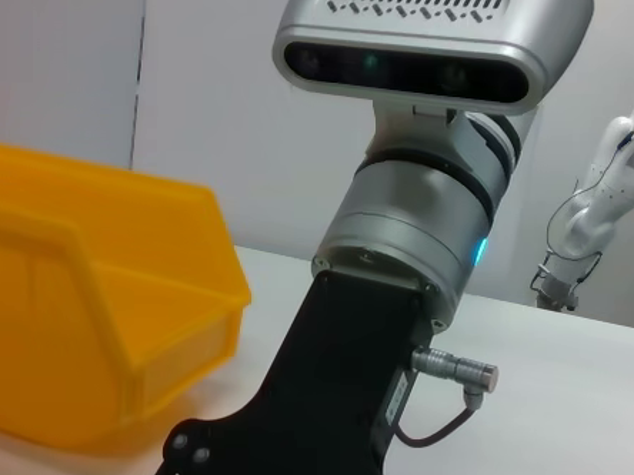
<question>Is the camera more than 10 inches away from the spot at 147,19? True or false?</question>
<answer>true</answer>
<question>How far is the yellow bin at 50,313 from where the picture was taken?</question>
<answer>15.7 inches</answer>
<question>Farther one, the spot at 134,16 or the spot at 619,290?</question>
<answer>the spot at 619,290</answer>
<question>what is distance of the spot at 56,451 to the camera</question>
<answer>16.8 inches</answer>
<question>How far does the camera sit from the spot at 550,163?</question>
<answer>96.3 inches</answer>
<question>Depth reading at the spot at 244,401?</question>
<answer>20.3 inches</answer>
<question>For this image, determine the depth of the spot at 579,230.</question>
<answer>77.8 inches</answer>
